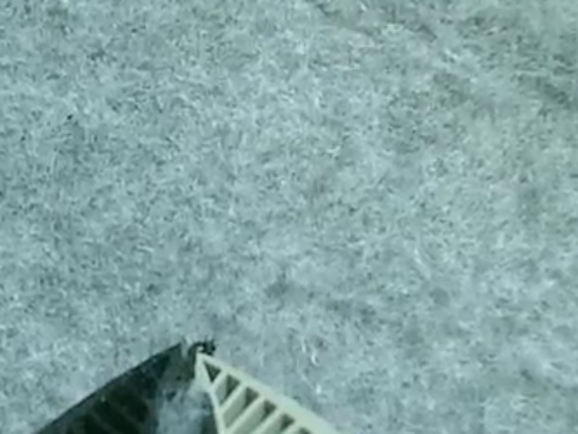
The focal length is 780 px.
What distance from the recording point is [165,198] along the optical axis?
0.558 ft

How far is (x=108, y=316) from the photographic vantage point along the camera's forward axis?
6.45 inches

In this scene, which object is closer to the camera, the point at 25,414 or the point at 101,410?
the point at 101,410

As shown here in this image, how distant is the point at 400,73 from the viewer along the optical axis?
0.579ft

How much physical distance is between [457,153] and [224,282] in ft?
0.186

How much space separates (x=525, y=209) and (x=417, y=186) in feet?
0.074

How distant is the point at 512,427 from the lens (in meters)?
0.159

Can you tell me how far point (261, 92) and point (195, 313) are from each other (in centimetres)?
5.1

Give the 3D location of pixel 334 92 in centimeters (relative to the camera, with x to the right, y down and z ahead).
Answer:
(1.0, -2.7, 17.6)

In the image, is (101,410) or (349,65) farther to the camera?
(349,65)

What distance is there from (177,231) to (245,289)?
0.76 inches

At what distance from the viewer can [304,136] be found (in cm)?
17.3

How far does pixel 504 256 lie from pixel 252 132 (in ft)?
0.194

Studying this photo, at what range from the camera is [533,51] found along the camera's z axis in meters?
0.178

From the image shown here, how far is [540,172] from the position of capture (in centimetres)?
17.2

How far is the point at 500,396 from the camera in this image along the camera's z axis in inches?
6.33

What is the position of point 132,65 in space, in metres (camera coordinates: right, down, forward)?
(-0.035, -0.035, 0.177)

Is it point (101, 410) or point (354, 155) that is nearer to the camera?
point (101, 410)

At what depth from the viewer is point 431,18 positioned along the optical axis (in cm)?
18.0

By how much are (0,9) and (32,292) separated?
0.221 feet

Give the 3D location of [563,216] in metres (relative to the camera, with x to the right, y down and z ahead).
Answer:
(0.057, 0.000, 0.169)
